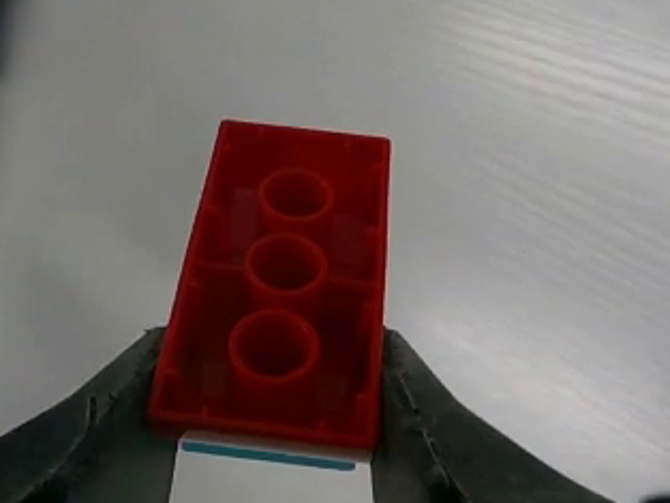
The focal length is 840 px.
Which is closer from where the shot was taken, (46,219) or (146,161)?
(146,161)

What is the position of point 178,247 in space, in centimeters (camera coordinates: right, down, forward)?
(-8.5, -0.2, 45.2)

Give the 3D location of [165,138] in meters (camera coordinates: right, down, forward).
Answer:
(-0.093, -0.062, 0.457)

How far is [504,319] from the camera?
0.330m

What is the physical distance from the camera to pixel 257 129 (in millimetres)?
156

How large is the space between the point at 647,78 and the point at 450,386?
140mm

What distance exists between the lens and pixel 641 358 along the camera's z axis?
0.297m

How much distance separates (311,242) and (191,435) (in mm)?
35

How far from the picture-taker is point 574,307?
1.024 feet

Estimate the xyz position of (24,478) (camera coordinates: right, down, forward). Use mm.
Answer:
(-30, 22, 81)

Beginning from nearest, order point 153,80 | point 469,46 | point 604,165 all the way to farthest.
point 604,165 < point 469,46 < point 153,80

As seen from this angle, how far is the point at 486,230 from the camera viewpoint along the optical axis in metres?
0.334

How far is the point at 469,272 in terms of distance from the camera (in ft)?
1.114

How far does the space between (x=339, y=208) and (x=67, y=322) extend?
0.410m

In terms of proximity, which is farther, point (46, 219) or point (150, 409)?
point (46, 219)

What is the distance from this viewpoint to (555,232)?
0.317 meters

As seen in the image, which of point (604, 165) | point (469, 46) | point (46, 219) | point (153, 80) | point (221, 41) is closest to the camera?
point (604, 165)

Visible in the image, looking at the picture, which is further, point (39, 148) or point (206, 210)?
point (39, 148)

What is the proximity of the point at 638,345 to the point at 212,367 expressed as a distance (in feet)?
0.689

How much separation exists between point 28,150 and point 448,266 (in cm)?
32.6

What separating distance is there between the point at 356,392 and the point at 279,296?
0.061 feet

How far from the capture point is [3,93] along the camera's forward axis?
22.22 inches

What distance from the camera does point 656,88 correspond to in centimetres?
29.3
